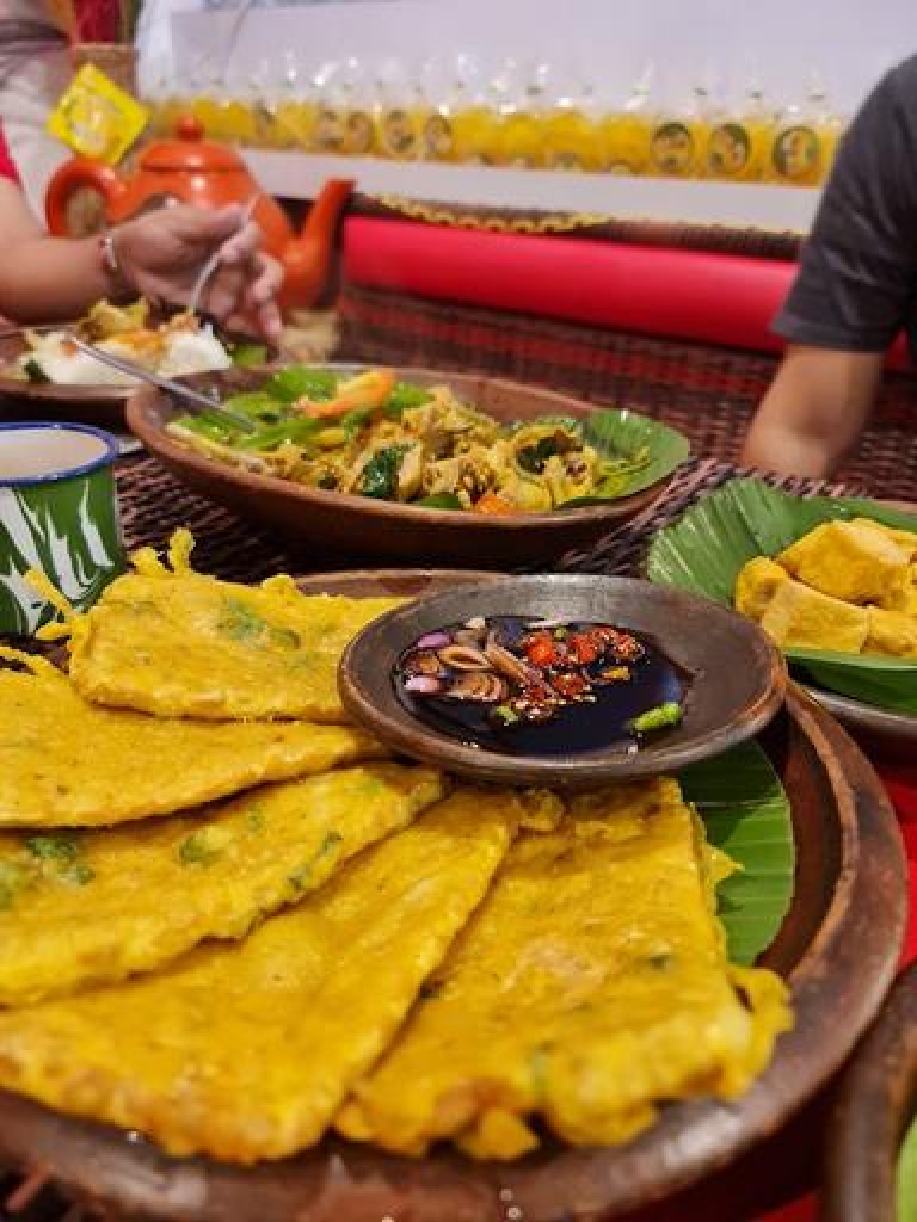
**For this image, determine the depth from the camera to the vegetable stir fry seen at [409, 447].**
70.4 cm

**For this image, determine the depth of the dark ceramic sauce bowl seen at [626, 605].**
56.9 cm

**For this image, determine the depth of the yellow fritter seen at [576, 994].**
44.1 cm

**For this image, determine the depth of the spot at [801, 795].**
51.0 cm

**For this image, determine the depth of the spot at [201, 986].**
44.7 cm

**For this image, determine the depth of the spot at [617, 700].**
52.1 cm

